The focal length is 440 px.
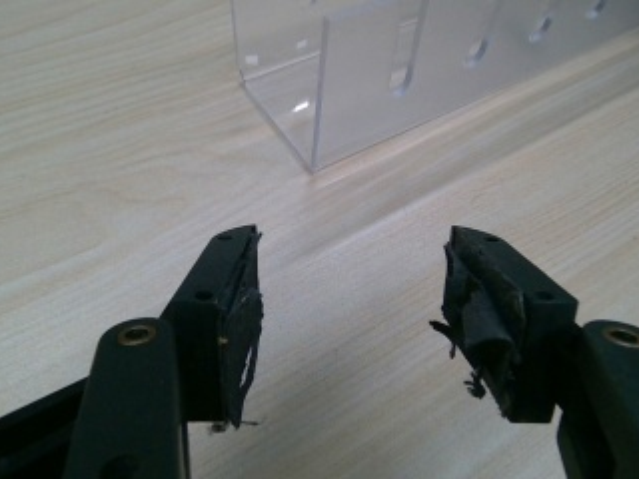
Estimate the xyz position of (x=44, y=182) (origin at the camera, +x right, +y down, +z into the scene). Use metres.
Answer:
(-0.110, -0.023, 0.171)

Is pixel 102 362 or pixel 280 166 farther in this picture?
pixel 280 166

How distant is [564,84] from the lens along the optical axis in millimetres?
224

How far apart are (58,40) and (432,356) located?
0.230m

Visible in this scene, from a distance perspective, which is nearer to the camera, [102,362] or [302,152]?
[102,362]

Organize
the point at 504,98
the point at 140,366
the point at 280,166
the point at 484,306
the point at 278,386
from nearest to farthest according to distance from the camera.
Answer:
the point at 140,366, the point at 484,306, the point at 278,386, the point at 280,166, the point at 504,98

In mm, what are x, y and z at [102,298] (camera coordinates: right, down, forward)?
(-75, 20, 148)

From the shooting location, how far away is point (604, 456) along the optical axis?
0.060 meters

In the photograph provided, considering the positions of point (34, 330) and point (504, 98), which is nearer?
point (34, 330)

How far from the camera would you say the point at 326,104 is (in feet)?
0.483

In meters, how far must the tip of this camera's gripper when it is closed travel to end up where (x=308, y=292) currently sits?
0.045

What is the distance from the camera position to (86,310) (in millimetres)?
146

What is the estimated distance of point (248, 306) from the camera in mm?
88

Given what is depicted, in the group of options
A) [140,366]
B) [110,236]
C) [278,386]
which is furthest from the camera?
[110,236]

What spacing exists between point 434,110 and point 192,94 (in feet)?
0.366

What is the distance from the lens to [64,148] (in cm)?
18.1

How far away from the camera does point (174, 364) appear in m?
0.062

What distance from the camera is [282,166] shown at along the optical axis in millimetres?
184

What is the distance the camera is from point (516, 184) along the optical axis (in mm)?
188

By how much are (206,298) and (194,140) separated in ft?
0.427

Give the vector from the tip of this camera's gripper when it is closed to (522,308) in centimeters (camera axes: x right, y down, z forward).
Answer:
(2.5, 0.4, -4.1)

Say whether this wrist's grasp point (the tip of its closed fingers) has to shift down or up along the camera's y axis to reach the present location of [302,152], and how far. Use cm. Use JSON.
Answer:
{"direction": "up", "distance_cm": 4.5}

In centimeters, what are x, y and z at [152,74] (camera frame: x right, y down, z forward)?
(-8.0, -7.9, 20.8)

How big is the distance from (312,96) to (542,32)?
10.6cm

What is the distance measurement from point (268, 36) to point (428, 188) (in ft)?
0.323

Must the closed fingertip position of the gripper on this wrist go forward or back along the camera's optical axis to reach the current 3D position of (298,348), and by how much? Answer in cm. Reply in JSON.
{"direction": "forward", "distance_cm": 3.1}

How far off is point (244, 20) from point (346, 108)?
6.7 cm
